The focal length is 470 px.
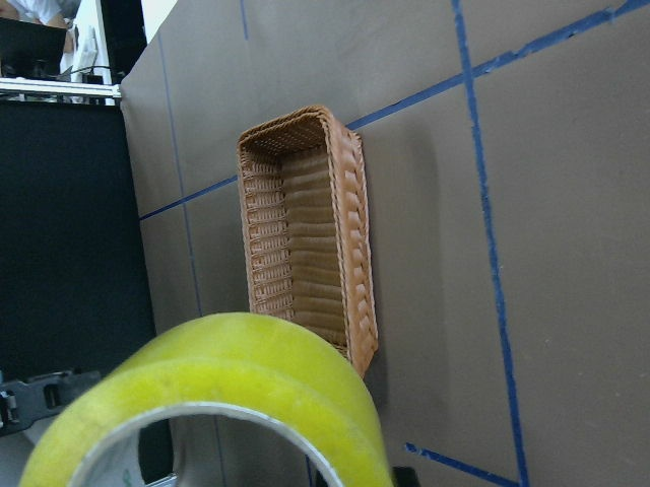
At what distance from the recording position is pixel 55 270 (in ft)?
4.291

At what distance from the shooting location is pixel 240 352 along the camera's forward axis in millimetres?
125

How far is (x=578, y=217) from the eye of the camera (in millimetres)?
373

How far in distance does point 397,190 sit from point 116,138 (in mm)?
1162

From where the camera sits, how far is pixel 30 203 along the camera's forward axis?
128.5 cm

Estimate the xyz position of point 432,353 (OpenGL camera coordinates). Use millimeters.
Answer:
(117, -123, -518)

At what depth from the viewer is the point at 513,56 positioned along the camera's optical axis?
0.401 metres

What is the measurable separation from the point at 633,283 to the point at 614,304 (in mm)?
22

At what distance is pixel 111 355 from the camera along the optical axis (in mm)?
1370

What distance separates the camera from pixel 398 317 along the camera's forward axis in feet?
1.819

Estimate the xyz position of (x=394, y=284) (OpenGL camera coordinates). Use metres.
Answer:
(0.080, -0.050, -0.553)

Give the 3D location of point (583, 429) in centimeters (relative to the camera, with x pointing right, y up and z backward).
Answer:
(21.4, -15.7, -39.0)

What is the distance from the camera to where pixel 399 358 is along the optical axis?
0.561m

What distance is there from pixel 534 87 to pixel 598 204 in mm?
110

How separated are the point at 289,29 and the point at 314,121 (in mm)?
202

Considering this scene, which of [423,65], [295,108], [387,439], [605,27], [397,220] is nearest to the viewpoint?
[605,27]

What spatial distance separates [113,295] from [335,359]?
4.574 feet

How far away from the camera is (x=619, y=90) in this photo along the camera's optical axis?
0.339m

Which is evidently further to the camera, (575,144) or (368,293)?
(368,293)

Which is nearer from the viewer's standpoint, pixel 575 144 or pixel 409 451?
pixel 575 144

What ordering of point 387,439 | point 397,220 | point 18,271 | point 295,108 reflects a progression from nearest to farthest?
1. point 397,220
2. point 387,439
3. point 295,108
4. point 18,271

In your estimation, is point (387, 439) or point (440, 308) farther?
point (387, 439)

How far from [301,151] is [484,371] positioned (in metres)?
0.378
